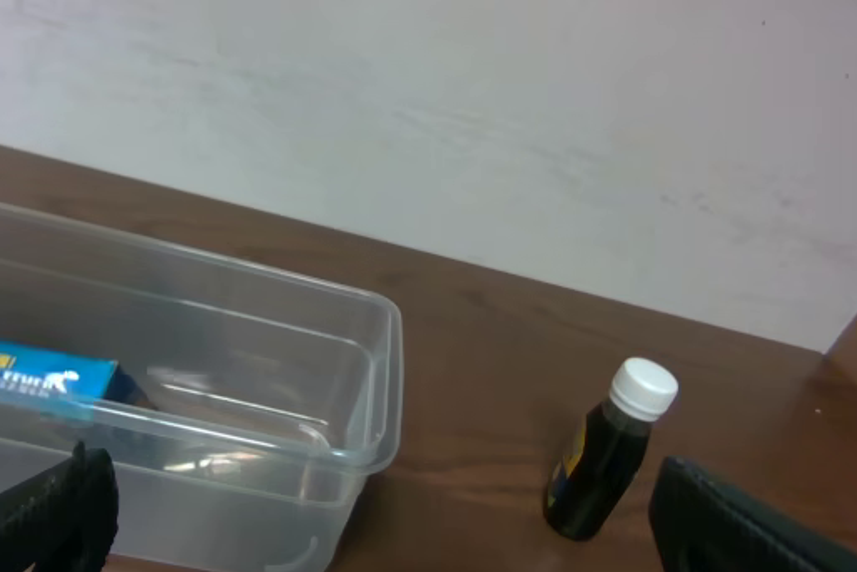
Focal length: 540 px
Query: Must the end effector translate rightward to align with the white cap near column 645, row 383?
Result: Yes.
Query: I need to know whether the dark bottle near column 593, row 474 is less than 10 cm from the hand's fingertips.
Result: No.
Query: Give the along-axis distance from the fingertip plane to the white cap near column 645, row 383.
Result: Approx. 0.16 m.
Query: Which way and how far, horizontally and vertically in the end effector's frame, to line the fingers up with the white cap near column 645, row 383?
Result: 0.13 m right, 0.08 m down.
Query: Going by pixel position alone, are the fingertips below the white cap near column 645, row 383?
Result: Yes.
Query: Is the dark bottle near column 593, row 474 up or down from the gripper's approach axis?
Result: Down.
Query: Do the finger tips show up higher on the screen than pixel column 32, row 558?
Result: Yes.
